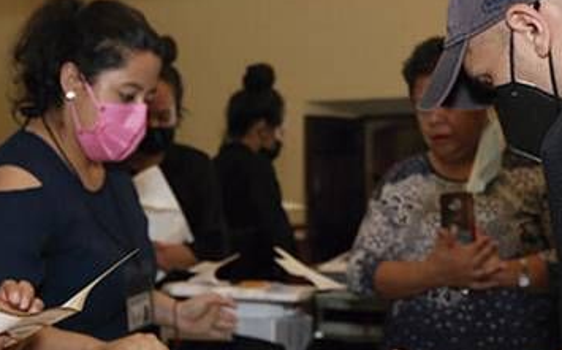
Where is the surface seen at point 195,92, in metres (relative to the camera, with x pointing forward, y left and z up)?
(3.15, 0.27, 0.26)

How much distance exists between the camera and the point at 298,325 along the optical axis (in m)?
2.88

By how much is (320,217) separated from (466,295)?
2.24 feet

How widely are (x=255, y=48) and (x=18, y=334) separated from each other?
6.56 feet

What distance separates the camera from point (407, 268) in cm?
241

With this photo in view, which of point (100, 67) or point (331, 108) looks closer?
point (100, 67)

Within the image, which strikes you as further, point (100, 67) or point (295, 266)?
point (295, 266)

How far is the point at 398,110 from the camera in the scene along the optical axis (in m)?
2.76

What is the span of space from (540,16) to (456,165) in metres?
1.33

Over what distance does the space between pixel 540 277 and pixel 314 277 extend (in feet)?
1.71

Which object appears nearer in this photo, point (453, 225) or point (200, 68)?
point (453, 225)

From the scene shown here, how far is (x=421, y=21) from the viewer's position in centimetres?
274

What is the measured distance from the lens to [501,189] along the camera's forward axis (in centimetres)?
246

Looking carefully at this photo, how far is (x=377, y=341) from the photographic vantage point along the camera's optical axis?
281cm

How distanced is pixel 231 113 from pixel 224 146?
0.11 m

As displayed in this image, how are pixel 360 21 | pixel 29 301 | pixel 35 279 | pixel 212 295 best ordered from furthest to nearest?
pixel 360 21
pixel 212 295
pixel 35 279
pixel 29 301

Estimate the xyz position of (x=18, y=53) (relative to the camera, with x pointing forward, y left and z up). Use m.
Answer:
(2.00, 0.53, 0.25)

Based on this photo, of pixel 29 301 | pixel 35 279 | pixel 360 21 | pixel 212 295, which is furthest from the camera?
pixel 360 21

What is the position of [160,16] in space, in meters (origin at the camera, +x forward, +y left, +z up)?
(3.18, 0.38, 0.50)

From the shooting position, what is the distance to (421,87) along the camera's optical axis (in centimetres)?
259

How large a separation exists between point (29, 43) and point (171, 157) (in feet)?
4.01

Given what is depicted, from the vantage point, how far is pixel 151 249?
207cm

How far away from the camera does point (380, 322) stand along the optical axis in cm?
281
